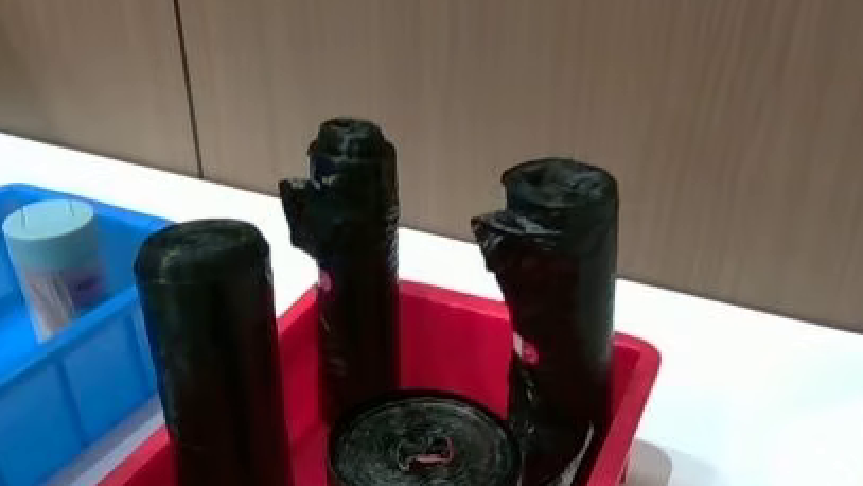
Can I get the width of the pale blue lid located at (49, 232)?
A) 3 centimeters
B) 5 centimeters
B)
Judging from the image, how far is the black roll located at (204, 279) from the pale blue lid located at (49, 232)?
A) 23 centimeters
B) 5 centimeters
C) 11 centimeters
A)
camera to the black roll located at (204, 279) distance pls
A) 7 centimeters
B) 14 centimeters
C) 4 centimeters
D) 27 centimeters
D)
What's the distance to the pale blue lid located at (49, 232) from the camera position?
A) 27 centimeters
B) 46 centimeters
B)
